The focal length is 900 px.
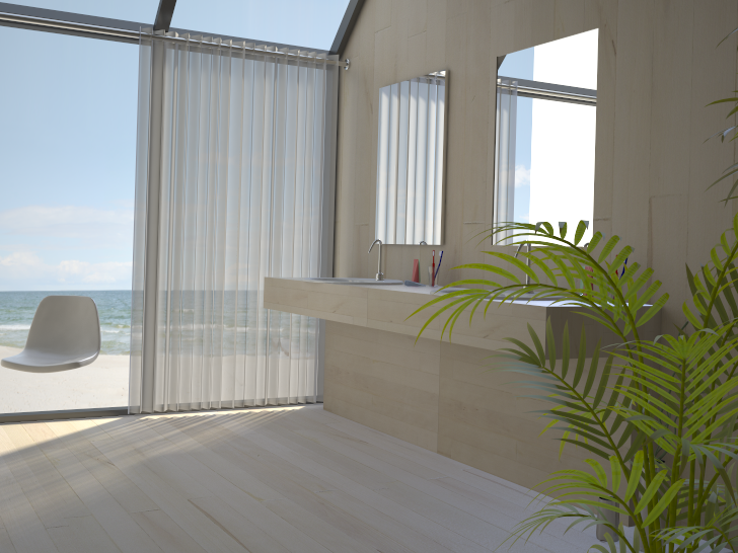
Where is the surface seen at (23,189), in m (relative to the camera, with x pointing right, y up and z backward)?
(-5.49, 1.38, -14.15)

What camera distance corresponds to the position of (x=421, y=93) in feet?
15.1

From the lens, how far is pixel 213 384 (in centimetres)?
507

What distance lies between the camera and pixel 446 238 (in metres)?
4.42

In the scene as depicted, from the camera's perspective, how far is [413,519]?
3.20 m

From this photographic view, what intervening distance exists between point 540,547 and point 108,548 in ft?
4.47

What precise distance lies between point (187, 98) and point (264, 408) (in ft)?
6.00

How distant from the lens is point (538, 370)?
1.83 metres

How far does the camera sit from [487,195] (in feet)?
13.6

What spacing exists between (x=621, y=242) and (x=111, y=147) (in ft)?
41.0

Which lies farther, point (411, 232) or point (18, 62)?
point (18, 62)

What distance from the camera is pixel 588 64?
3563 mm

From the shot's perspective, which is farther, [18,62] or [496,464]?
[18,62]

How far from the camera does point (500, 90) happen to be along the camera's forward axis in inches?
160

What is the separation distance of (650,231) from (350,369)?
2.17 meters

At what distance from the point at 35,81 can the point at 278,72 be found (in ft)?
33.9

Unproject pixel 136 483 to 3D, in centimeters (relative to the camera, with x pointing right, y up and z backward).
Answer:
(-91, -81, -354)

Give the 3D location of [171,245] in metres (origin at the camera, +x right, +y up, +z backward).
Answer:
(-1.08, 0.17, -4.92)

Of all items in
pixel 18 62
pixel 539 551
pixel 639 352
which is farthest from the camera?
pixel 18 62

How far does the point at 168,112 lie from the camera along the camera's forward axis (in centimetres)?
484

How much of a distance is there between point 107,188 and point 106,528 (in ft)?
40.4

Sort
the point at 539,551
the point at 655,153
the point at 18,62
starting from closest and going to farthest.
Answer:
the point at 539,551 → the point at 655,153 → the point at 18,62

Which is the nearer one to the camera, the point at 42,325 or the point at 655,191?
the point at 655,191
